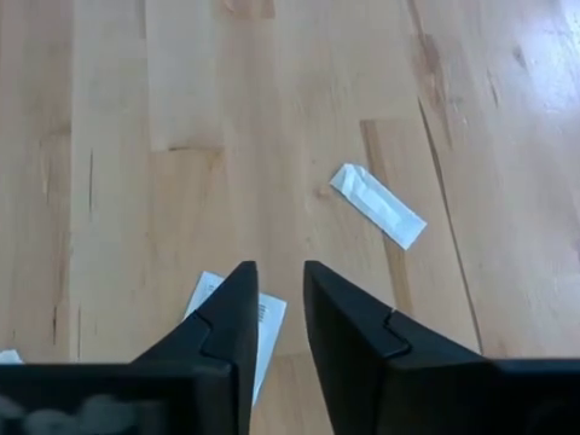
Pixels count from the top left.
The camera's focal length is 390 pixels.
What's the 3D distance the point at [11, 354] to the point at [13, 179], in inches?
Around 3.7 in
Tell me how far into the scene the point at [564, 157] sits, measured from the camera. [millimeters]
Around 276 mm
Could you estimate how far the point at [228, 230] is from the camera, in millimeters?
Around 222 mm
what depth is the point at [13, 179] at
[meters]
Around 0.207 m
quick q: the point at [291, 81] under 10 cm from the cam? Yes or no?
No
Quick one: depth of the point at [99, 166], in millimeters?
Around 218 mm
